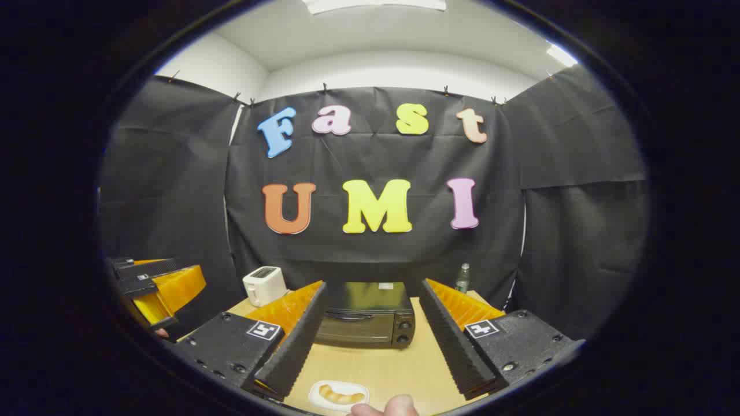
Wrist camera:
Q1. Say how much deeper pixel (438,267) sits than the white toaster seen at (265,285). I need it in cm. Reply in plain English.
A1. It's 28.2 centimetres deeper.

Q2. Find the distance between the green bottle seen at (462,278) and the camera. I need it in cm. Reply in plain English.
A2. I'd say 69.7 centimetres.

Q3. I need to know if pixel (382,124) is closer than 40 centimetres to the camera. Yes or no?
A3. No

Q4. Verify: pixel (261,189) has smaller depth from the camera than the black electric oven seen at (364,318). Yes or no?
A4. No

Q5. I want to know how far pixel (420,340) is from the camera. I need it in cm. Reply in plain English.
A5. The depth is 46.2 centimetres.

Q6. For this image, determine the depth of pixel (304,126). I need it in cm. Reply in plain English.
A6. Roughly 91.2 centimetres from the viewpoint.

